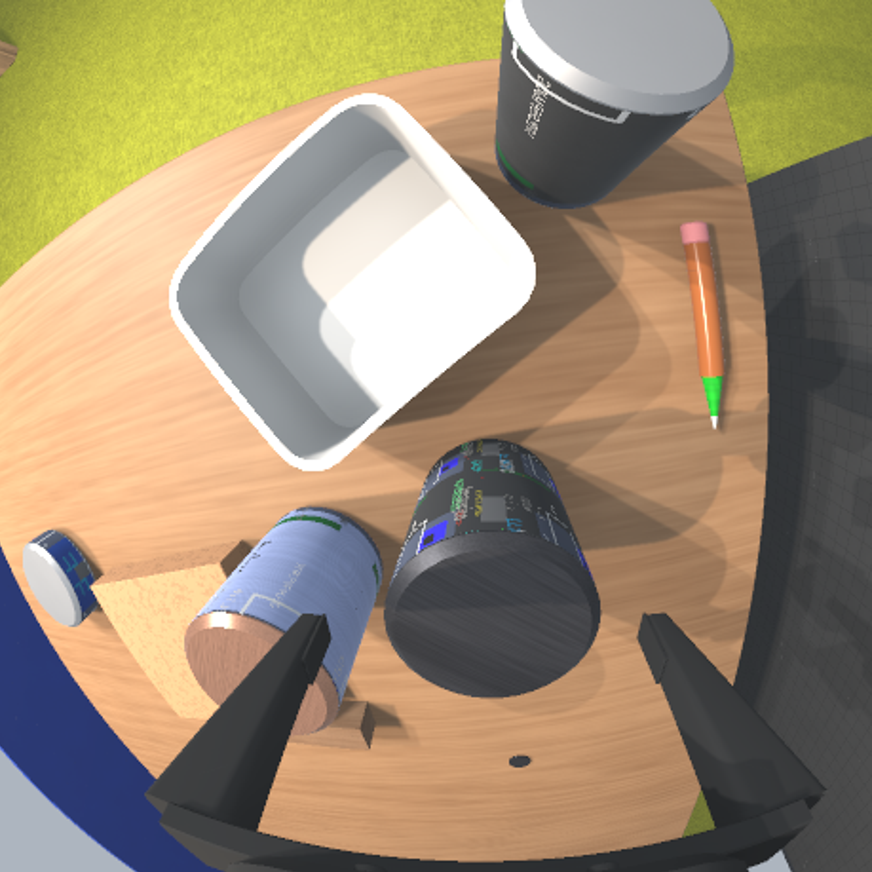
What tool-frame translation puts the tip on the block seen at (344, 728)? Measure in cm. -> Left 10.4 cm; down 18.5 cm; forward 9.2 cm.
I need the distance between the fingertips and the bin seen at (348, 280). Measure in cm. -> About 17.5 cm.
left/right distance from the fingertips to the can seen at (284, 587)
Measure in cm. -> Left 8.4 cm.
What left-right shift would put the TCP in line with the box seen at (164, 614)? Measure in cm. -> Left 22.4 cm.
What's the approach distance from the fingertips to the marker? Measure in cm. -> About 11.1 cm.
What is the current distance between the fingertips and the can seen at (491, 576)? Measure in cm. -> About 1.7 cm.
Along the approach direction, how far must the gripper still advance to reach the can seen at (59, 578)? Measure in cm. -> About 8.7 cm.
